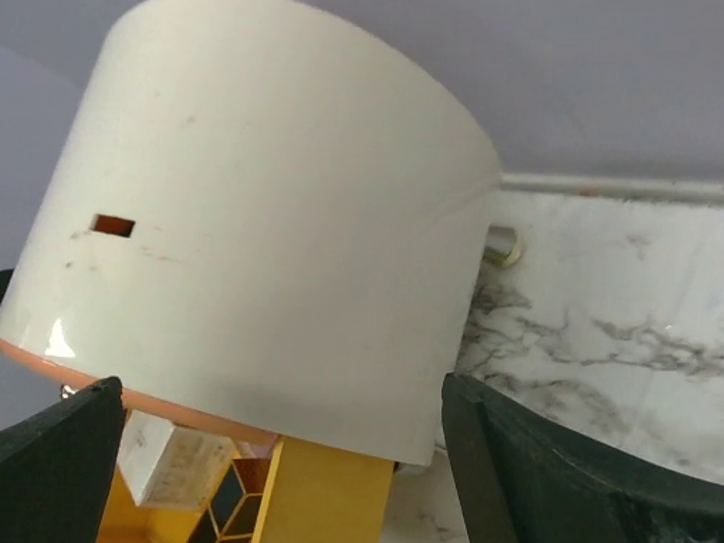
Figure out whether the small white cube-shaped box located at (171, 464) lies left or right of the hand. Left.
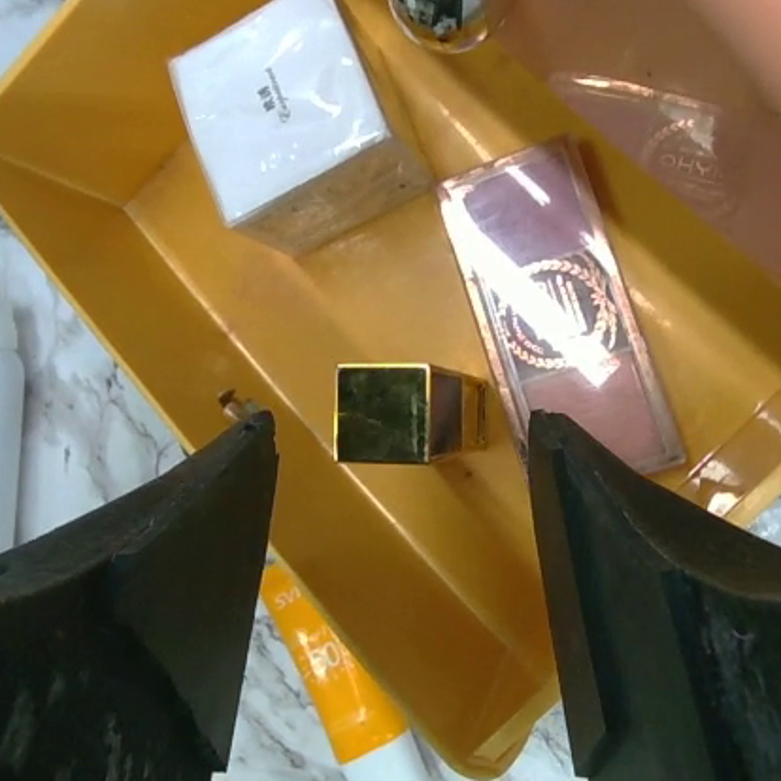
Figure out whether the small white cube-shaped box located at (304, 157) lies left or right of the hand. Left.
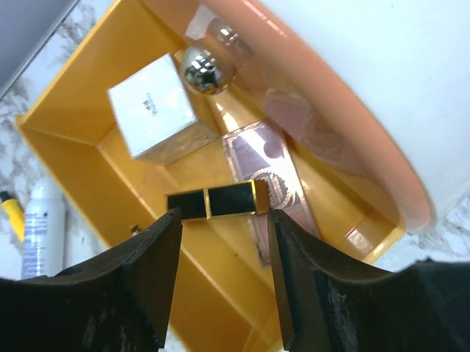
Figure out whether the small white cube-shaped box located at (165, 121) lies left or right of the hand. Left.
